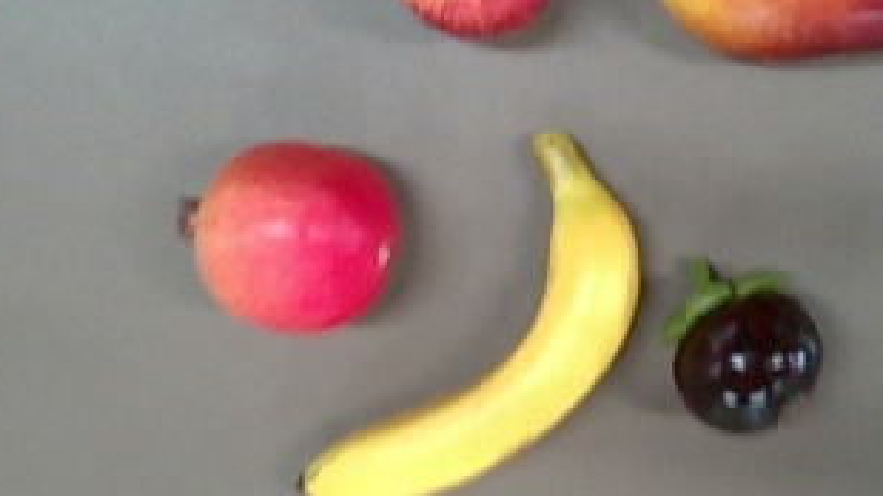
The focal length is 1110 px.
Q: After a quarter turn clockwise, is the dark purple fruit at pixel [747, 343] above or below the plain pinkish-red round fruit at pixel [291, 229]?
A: Below
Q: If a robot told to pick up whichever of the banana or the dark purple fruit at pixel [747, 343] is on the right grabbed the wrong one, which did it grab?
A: The banana
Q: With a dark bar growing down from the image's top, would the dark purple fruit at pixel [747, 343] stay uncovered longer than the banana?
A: No
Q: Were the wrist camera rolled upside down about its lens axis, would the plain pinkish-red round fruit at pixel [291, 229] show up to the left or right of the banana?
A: Right
